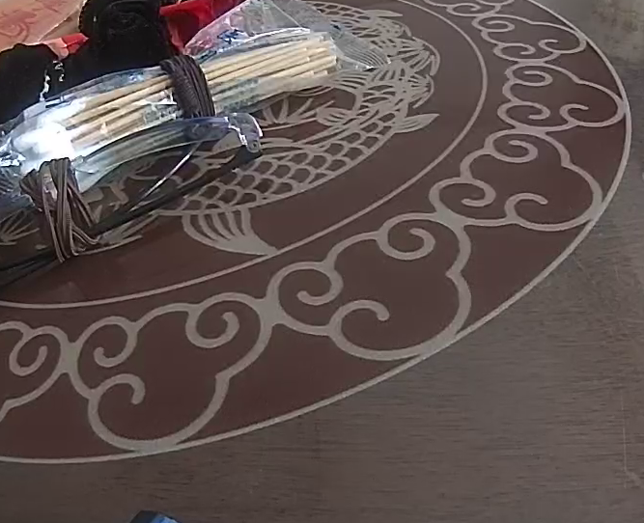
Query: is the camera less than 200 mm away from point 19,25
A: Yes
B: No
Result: B
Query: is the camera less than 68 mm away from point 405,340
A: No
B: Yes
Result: A
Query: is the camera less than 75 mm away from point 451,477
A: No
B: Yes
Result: A
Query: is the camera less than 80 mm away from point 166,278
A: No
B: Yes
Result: A
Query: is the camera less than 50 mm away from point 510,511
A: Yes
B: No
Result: B
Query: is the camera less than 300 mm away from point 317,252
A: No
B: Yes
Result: B
